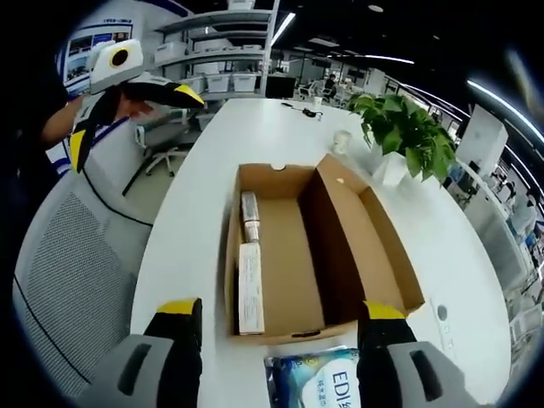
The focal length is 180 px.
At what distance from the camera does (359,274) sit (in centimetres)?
19.3

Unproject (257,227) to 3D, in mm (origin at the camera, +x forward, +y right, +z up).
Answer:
(307, -40, -14)

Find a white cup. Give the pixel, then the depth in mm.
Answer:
(342, 140), 581 mm

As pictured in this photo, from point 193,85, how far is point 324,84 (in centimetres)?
489.8

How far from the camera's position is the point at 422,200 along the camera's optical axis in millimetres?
512

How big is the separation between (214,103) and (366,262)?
3.133 m

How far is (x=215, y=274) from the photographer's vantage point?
264 millimetres

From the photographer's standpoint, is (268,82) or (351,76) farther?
(351,76)

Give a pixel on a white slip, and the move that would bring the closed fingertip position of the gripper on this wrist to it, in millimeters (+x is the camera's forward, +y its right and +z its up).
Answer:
(249, 297), offset (59, -46, -33)

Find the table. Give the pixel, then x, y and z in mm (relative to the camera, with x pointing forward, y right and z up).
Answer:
(408, 218), at (425, 371, 3)

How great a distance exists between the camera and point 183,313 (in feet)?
0.256

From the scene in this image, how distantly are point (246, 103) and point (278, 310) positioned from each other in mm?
1297

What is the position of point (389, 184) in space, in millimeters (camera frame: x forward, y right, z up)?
(523, 373, 117)

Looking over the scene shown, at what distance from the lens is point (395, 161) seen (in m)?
0.445

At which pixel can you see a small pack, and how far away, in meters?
[249,212], 0.321 meters

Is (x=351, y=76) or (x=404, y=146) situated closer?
(x=404, y=146)

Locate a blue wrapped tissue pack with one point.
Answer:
[327,384]

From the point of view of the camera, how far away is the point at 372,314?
0.268ft

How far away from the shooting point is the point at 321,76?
4621 millimetres

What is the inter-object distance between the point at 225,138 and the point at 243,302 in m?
0.595

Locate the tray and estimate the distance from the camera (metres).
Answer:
(353, 228), 0.269 metres

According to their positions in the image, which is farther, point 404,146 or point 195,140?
point 195,140

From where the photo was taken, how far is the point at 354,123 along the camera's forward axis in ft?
3.448
